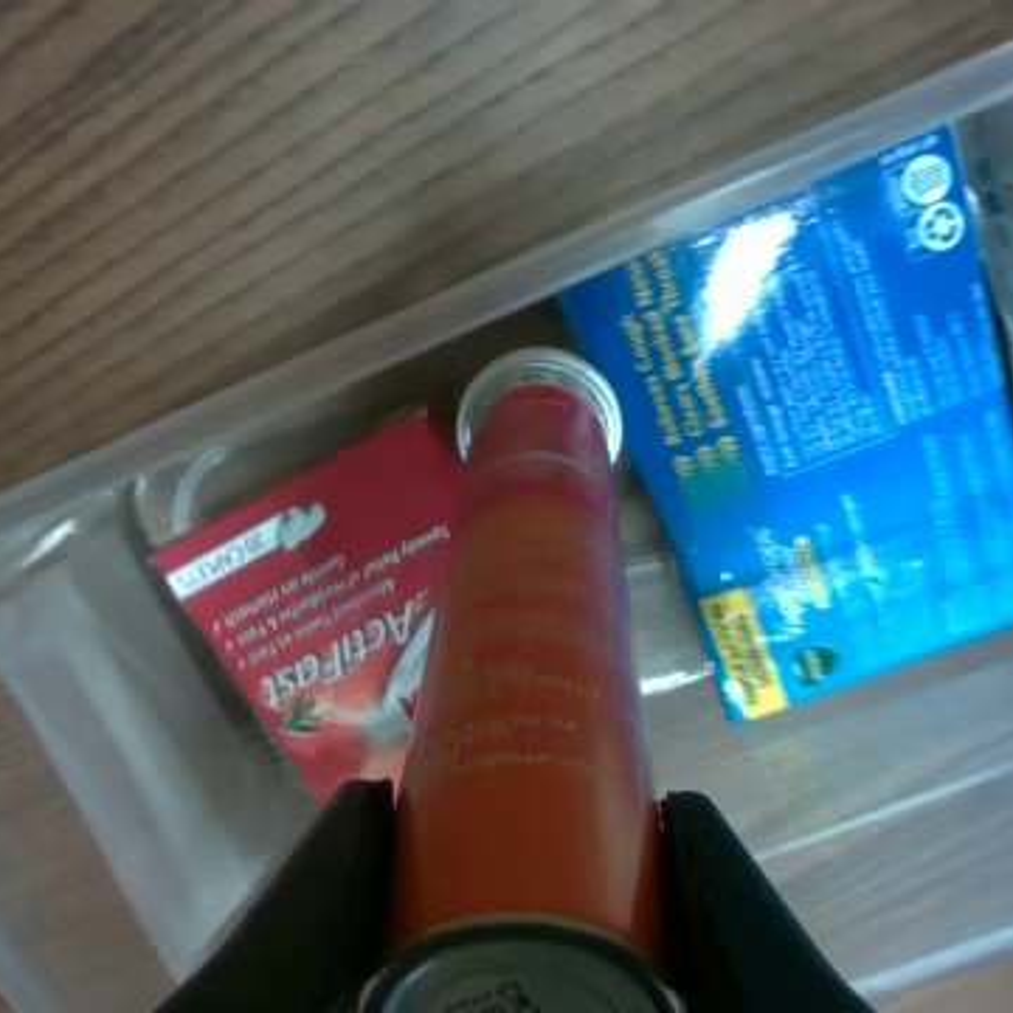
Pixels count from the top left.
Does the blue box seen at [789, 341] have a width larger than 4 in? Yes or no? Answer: No
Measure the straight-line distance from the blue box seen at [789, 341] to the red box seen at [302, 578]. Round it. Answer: 12 cm
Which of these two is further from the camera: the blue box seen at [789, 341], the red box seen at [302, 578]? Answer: The red box
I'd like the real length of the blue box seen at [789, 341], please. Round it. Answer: 10 cm
